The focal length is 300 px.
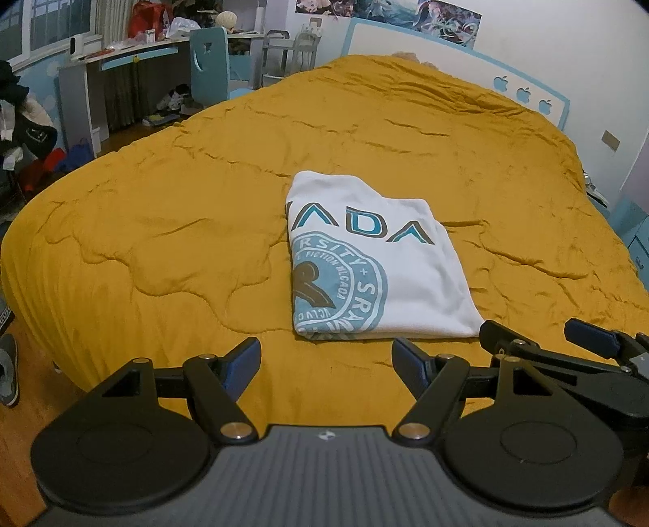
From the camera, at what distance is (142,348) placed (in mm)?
262

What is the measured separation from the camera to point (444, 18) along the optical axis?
1403 mm

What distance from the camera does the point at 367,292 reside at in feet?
1.092

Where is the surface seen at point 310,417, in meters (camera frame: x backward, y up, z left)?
(-0.252, -0.135, 0.017)

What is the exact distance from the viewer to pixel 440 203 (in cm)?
59.9

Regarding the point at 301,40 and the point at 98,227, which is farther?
the point at 301,40

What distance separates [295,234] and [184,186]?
23.6 centimetres

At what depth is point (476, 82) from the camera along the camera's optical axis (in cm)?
157.4

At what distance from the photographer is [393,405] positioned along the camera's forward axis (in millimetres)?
271

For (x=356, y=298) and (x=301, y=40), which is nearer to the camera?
(x=356, y=298)

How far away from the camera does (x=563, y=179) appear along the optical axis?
109.3 centimetres

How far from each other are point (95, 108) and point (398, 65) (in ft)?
7.562

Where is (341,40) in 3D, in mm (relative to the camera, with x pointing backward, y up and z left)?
(-1740, 1635, -83)

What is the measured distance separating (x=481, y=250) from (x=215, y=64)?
1.482 m

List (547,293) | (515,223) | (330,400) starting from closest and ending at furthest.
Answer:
1. (330,400)
2. (547,293)
3. (515,223)

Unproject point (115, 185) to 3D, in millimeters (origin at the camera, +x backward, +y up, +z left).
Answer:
(-448, 153, 397)

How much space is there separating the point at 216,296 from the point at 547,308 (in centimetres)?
50.1

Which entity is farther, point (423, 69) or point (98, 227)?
point (423, 69)

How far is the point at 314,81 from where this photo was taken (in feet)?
4.194

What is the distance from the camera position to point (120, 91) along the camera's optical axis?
1830 millimetres

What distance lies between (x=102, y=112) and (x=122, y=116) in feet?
0.918

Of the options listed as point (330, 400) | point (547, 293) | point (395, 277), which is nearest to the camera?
point (330, 400)

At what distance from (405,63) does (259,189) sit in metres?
1.553
